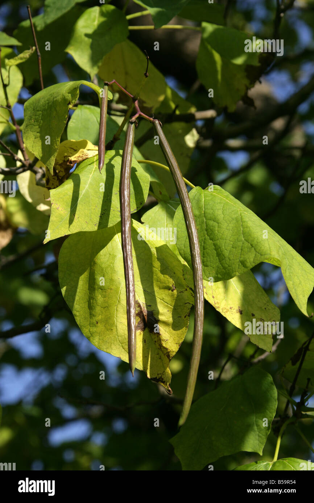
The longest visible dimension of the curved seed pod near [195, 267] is 264 mm.
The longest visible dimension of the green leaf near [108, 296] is 181 mm.
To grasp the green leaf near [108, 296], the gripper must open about 118 mm.
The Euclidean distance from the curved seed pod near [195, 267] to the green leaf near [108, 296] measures 112 mm.
